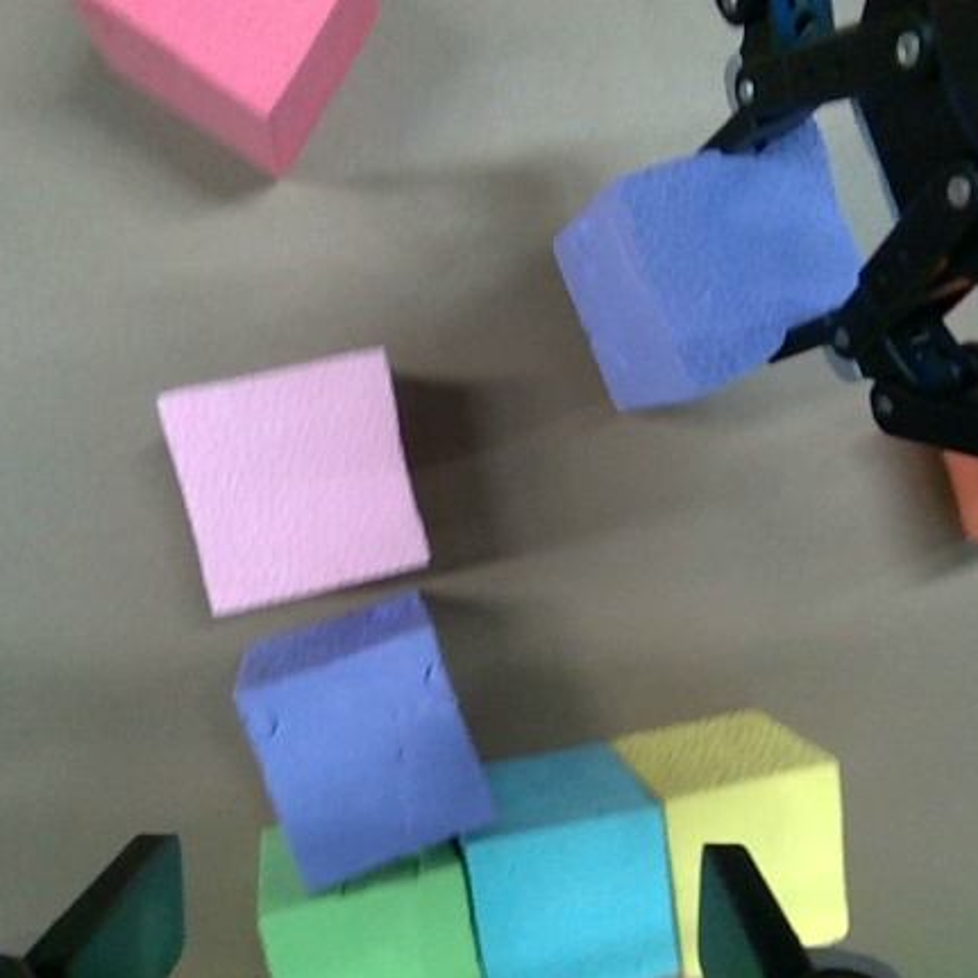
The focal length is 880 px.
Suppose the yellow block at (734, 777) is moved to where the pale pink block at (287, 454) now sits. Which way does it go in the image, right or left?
left
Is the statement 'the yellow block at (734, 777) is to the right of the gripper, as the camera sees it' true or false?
true
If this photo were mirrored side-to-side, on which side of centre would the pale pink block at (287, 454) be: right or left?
right
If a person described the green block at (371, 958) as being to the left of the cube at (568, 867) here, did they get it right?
yes
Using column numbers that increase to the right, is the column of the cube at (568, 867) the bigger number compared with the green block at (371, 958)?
yes
